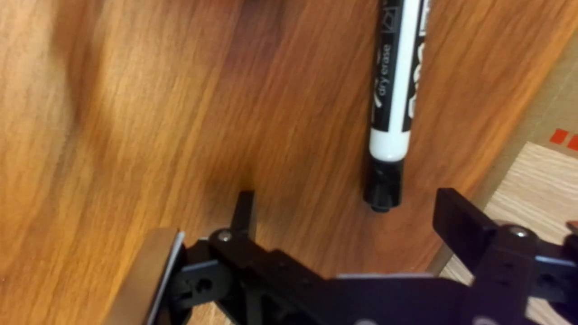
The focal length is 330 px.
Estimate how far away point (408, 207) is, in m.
0.177
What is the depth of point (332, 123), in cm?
15.3
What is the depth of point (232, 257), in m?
0.103
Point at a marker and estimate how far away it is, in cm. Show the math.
Position in the image: (397, 81)
Endpoints: (372, 102), (414, 107)
Span in pixels = √((414 − 372)² + (107 − 102)²) = 42 px
Physical span ≈ 1.8 cm
Distance from the camera = focal length × physical span ÷ span in pixels = 330 × 1.8 ÷ 42 = 14.1 cm
